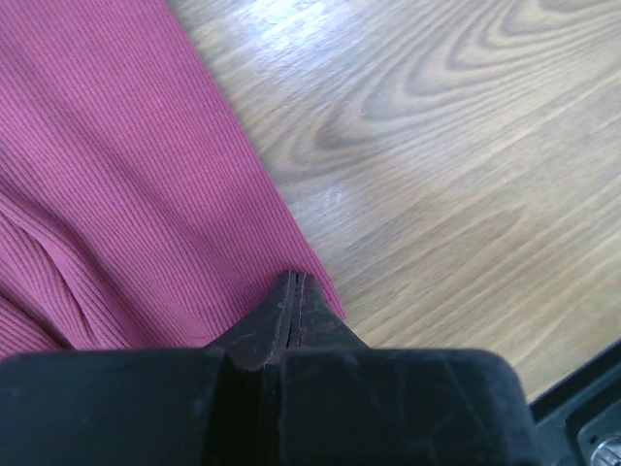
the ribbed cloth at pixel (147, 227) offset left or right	4.9cm left
